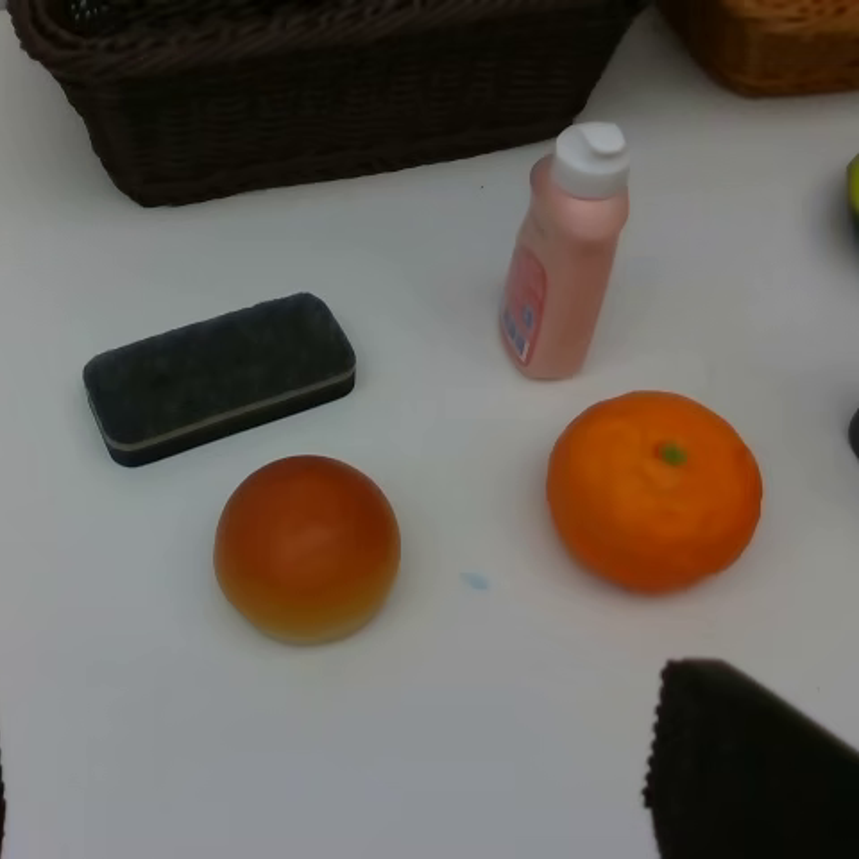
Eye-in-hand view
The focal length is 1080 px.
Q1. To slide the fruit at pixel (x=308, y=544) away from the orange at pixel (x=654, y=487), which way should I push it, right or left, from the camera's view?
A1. left

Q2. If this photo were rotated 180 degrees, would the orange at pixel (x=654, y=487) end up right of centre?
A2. no

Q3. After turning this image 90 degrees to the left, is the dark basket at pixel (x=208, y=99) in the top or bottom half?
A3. bottom

